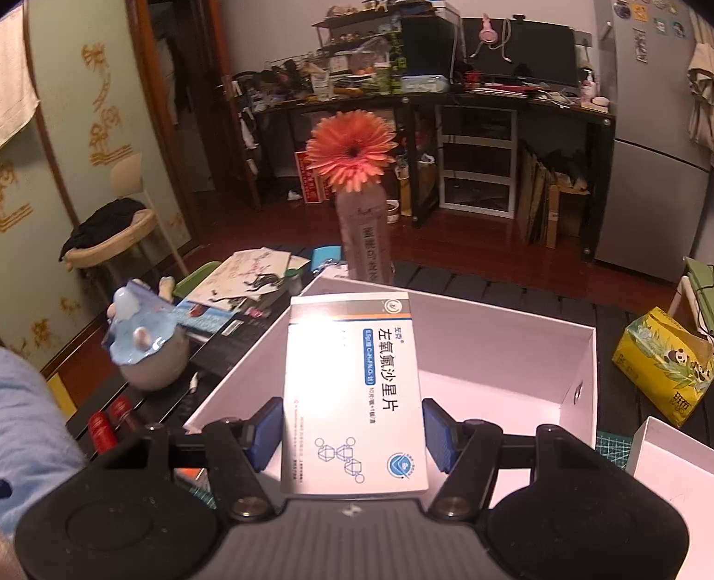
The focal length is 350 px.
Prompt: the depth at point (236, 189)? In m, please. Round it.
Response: 2.60 meters.

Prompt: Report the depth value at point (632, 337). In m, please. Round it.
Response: 0.31 meters.

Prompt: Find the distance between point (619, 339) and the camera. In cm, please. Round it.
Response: 37 centimeters.

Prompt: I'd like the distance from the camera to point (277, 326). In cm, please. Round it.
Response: 31 centimeters.

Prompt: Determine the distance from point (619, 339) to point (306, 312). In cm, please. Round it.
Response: 44 centimeters.

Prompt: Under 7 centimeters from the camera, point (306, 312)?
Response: No.

